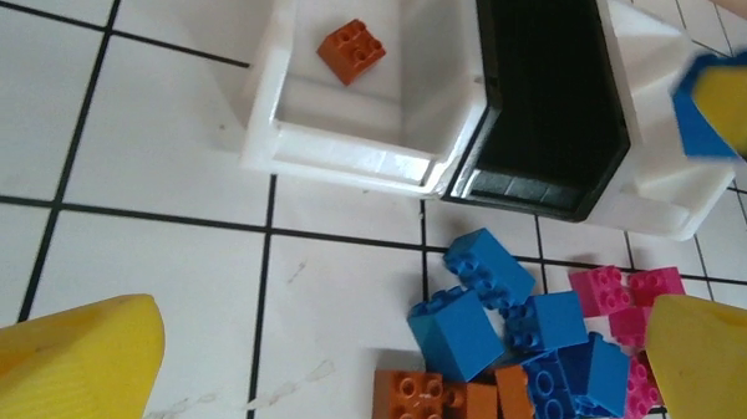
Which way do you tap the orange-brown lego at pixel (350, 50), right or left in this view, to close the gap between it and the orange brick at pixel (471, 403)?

right

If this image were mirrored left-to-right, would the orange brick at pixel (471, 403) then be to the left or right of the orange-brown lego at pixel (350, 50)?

left

